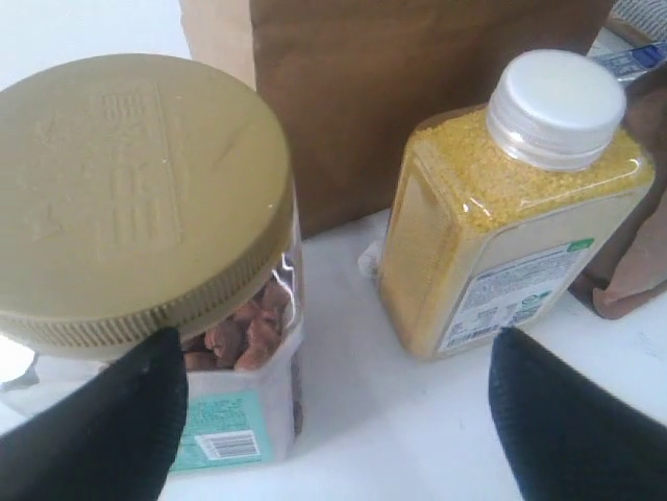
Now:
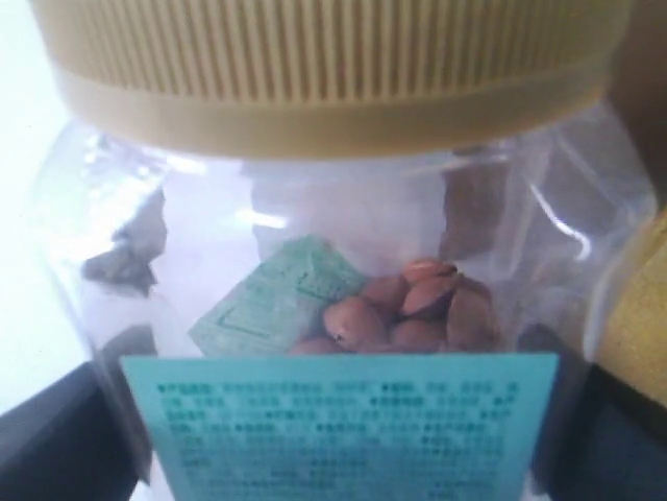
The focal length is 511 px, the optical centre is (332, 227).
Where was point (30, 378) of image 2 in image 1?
out of view
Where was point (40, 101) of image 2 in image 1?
out of view
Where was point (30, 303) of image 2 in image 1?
out of view
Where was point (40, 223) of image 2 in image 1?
out of view
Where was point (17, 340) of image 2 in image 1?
out of view
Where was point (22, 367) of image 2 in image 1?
out of view
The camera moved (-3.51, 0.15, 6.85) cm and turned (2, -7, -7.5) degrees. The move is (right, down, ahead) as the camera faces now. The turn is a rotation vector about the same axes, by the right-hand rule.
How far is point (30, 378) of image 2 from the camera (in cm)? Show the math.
In image 1: out of view, so can't triangulate
Depth: about 20.3 cm
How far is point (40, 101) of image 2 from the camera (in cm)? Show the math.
In image 1: out of view, so can't triangulate
Depth: about 31.2 cm
